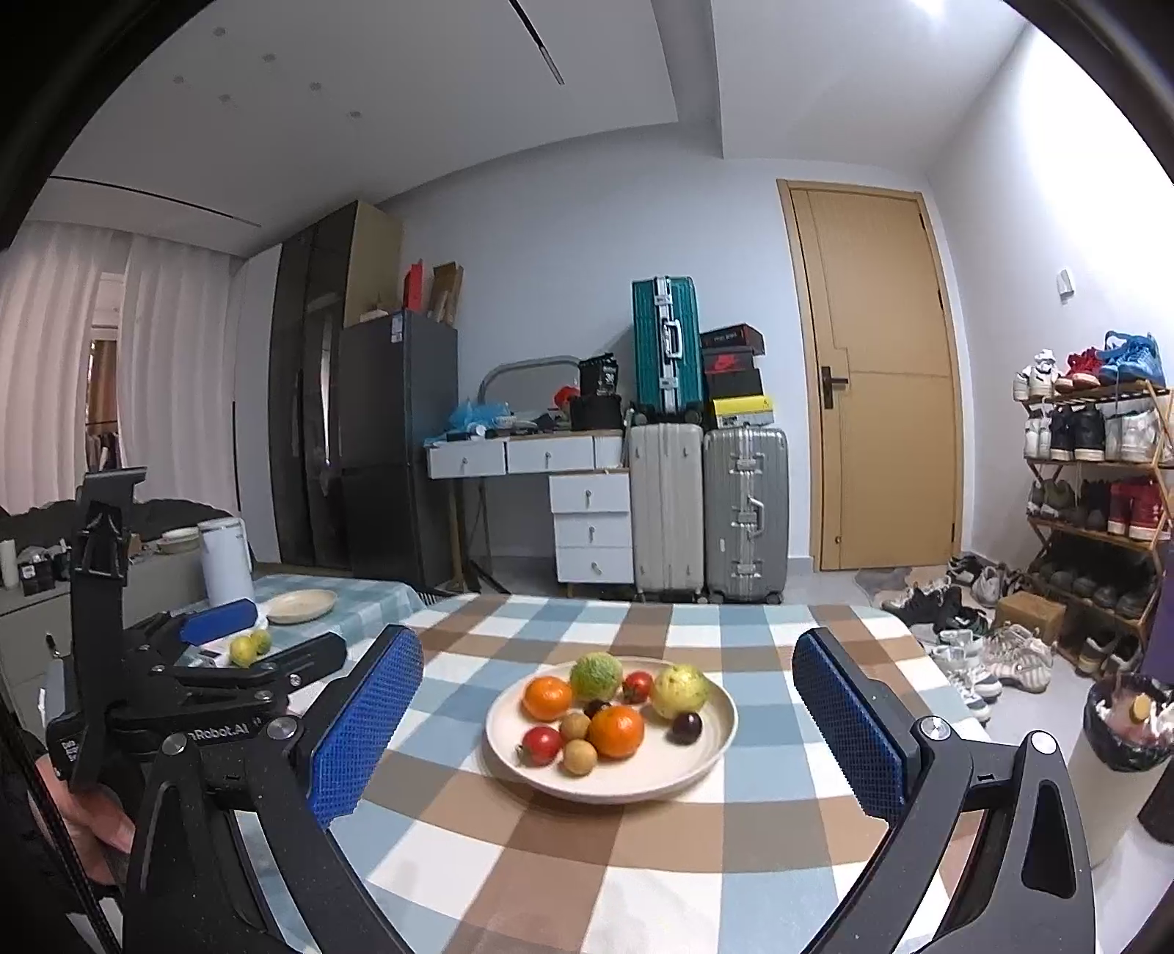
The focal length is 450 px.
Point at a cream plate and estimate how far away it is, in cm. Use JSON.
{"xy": [662, 766], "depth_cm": 29.4}
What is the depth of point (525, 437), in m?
1.962
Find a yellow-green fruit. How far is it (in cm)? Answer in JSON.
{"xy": [242, 654], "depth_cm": 55.6}
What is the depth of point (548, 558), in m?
2.469
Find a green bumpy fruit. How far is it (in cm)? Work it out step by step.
Location: (596, 674)
Opposite edges: (569, 675), (622, 675)
Span in pixels = 622 − 569 = 53 px
Physical span ≈ 4.7 cm
Distance = focal length × physical span ÷ span in pixels = 450 × 4.7 ÷ 53 = 39.9 cm
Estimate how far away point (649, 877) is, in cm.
19.2
